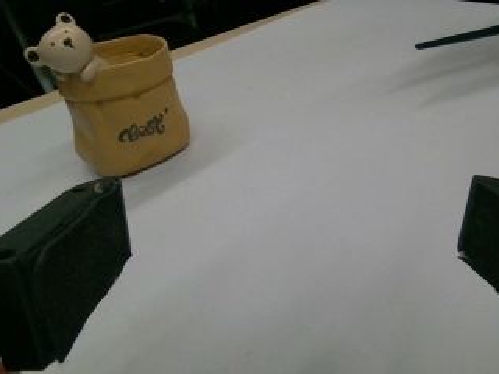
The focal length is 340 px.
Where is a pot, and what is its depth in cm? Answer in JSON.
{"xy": [123, 117], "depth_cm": 22.2}
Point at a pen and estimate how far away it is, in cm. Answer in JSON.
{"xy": [471, 35], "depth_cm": 29.9}
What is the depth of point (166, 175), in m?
0.246
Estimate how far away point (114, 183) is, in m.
0.085
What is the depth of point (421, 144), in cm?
24.9
